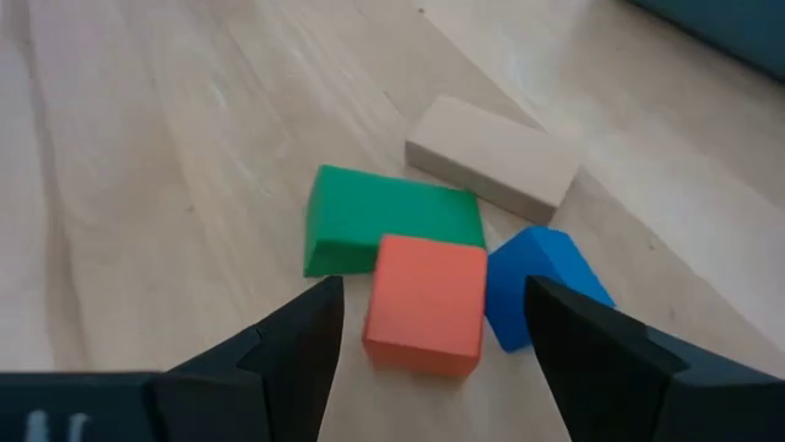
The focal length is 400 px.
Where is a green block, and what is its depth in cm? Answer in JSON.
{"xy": [393, 221], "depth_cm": 13.1}
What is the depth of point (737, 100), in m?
0.17
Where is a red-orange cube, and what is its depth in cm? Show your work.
Location: (423, 301)
Opposite edges: (372, 298), (483, 316)
Size in the image = √((483 - 372)² + (316 - 298)²) = 112 px
Physical size ≈ 2.9 cm
Distance = focal length × physical size / size in the image = 400 × 2.9 / 112 = 10.4 cm
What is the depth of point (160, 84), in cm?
19.1
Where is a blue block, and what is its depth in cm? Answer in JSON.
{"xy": [513, 276], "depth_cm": 12.1}
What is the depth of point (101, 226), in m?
0.15
